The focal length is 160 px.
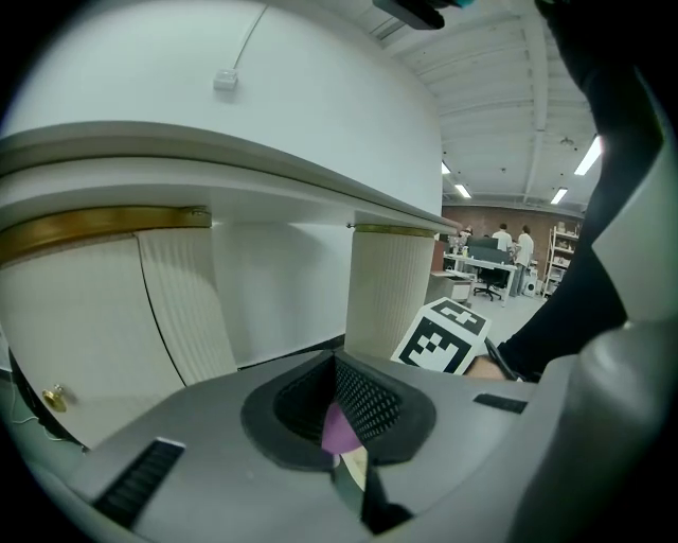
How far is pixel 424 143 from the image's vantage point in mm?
1081

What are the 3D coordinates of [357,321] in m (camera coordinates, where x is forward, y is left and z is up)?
(0.534, -0.077, -0.172)

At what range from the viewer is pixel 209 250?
0.213 m

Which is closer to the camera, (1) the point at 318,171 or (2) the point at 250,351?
(1) the point at 318,171

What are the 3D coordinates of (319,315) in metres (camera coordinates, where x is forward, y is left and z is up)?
(0.825, 0.083, -0.230)

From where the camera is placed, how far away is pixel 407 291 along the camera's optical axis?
450 millimetres

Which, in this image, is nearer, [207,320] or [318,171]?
[318,171]

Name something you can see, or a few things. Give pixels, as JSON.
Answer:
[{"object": "cloth", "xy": [338, 430]}]

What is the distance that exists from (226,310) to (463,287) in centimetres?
157.3

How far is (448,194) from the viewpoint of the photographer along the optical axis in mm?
4554

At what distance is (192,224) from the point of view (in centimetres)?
15.7

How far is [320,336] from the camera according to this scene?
0.861m

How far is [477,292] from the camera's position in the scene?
2892 mm

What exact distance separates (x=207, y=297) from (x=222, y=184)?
19.3 centimetres

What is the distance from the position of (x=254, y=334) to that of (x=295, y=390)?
0.701m

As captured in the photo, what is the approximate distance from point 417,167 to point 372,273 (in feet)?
3.913

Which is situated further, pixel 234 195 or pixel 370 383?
pixel 234 195

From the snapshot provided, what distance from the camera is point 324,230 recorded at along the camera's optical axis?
73.6 centimetres
